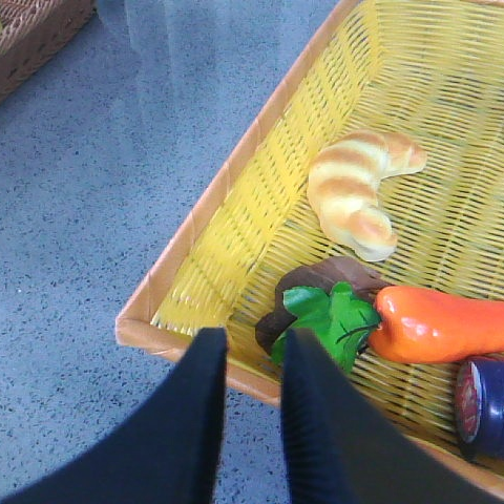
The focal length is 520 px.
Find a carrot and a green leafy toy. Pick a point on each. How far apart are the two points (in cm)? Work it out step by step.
Carrot: pixel (427, 326), depth: about 26.3 cm
Green leafy toy: pixel (340, 319), depth: about 24.8 cm
Difference in the image plane: about 4.7 cm
Depth difference = 26.3 - 24.8 = 1.5 cm
Distance = sqrt(difference in the image plane^2 + depth difference^2) = sqrt(4.7^2 + 1.5^2) = 4.9 cm
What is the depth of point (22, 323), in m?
0.323
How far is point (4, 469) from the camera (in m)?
0.274
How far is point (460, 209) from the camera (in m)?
0.372
